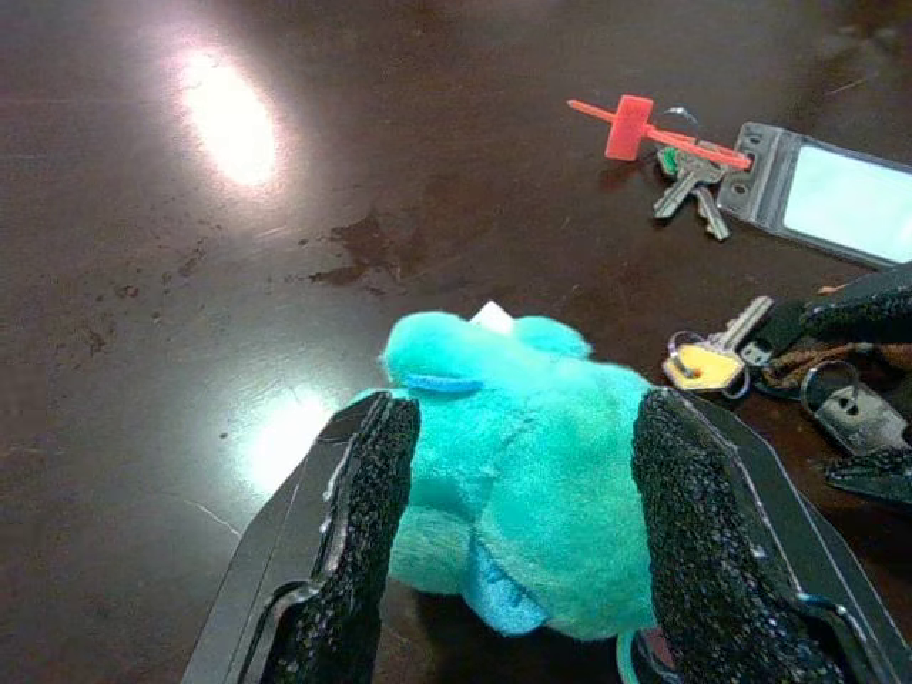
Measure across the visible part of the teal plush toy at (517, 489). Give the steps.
Actual size ≈ 7.6 cm
Edges: (513, 323), (521, 634)
Size in the image = sqrt((521 - 513)^2 + (634 - 323)^2) = 311 px
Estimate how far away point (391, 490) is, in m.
0.092
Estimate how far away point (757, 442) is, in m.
0.082
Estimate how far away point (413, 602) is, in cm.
15.1
